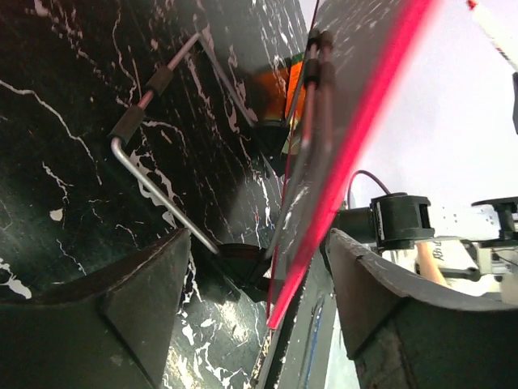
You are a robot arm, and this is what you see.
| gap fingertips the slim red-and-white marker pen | 22.5 cm |
